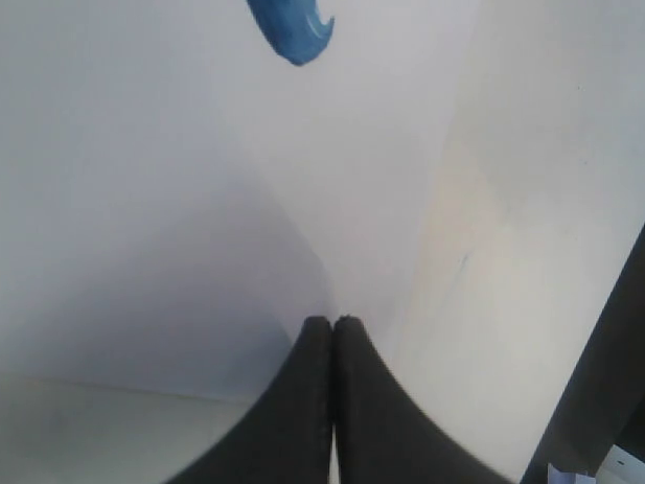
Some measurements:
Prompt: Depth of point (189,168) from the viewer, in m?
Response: About 0.104 m.

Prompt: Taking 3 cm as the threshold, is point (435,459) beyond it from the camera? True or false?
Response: true

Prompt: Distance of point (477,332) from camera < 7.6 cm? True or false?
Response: false

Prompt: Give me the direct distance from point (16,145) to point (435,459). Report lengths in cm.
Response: Best guess: 8.0 cm.

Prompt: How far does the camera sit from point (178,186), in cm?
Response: 10.2 cm from the camera.

